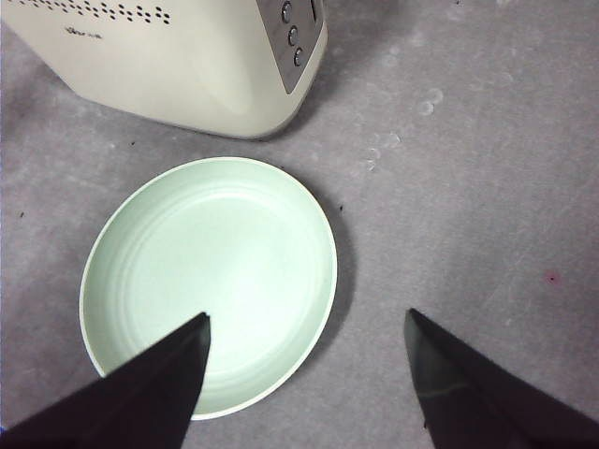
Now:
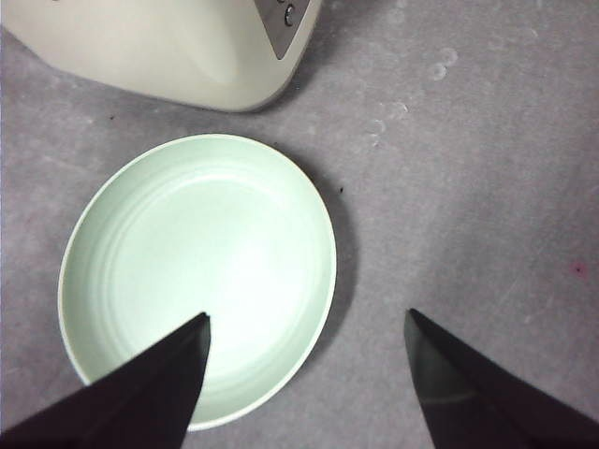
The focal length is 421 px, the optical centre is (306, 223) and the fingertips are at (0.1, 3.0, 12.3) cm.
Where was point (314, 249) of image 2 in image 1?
[316, 259]
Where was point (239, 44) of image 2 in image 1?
[255, 78]
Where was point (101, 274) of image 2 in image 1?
[119, 282]
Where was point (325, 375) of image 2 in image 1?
[325, 373]
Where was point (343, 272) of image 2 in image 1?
[342, 280]
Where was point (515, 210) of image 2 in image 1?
[495, 226]
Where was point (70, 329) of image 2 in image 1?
[90, 331]
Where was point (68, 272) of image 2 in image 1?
[89, 280]
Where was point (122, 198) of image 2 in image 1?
[141, 213]
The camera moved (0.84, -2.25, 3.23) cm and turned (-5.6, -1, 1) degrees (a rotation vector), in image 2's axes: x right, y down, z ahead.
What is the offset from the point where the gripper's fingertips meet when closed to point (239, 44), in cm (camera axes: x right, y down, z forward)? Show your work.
Same point in image 1: (255, 78)
Lens distortion: small
With the camera's turn undone = (255, 78) rotated by (5.6, 1, -1) degrees = (258, 31)
Shift in x = 258 - 239 = 19 px
Pixels from centre = 258 - 306 = -48 px
Depth = (focal length * move right - pixels from centre * move ahead) / shift = (421 * 0.84 - (-48) * 3.23) / 19 = (353.64 - (-155.04)) / 19 = 508.68 / 19 = 26.8 cm
Right of the camera = (x - centre x) * depth / focal length = (239 - 306) * 26.8 / 421 = -4.3 cm
Down from the camera = (y - centre y) * depth / focal length = (44 - 223) * 26.8 / 421 = -11.4 cm
Offset = (right, down, depth) - fingertips = (-4.3, -11.4, 26.8) - (0.1, 3.0, 12.3) = (-4.4, -14.4, 14.5) cm
Between the fingers? no
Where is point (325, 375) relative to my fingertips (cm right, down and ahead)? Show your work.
Same point in image 1: (325, 373)
Lens distortion: small
With the camera's turn undone = (325, 373) rotated by (5.6, 1, -1) degrees = (334, 328)
Shift in y = 328 - 375 = -47 px
Pixels from centre = 328 - 223 = 105 px
Depth = (focal length * move down - pixels from centre * move ahead) / shift = (421 * (-2.25) - 105 * 3.23) / (-47) = (-947.25 - 339.15) / (-47) = -1286.4 / (-47) = 27.4 cm
Right of the camera = (x - centre x) * depth / focal length = (325 - 306) * 27.4 / 421 = 1.2 cm
Down from the camera = (y - centre y) * depth / focal length = (375 - 223) * 27.4 / 421 = 9.9 cm
Offset = (right, down, depth) - fingertips = (1.2, 9.9, 27.4) - (0.1, 3.0, 12.3) = (1.1, 6.9, 15.1) cm
Between the fingers? no
